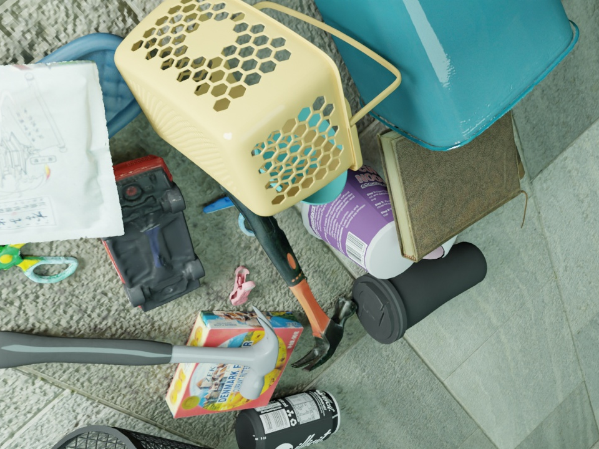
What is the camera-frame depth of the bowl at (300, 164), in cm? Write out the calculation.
Opposite edges: (318, 99), (317, 205)
Physical span across the view ≈ 11.4 cm
Span in the image = √((318 - 317)² + (205 - 99)²) = 106 px
Focal length ≈ 570 px
Depth = focal length × physical span / span in the image = 570 × 11.4 / 106 = 61.3 cm
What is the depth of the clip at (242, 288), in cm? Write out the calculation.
Opposite edges: (243, 265), (234, 305)
Physical span across the view ≈ 5.1 cm
Span in the image = √((243 - 234)² + (305 - 265)²) = 41 px
Depth = focal length × physical span / span in the image = 570 × 5.1 / 41 = 70.9 cm
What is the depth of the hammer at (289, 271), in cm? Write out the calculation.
Opposite edges: (237, 199), (298, 368)
Physical span across the view ≈ 22.1 cm
Span in the image = √((298 - 237)² + (368 - 199)²) = 180 px
Depth = focal length × physical span / span in the image = 570 × 22.1 / 180 = 70.0 cm
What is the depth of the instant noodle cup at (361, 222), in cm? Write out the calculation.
Opposite edges: (348, 171), (410, 266)
Physical span across the view ≈ 14.1 cm
Span in the image = √((410 - 348)² + (266 - 171)²) = 113 px
Depth = focal length × physical span / span in the image = 570 × 14.1 / 113 = 71.1 cm
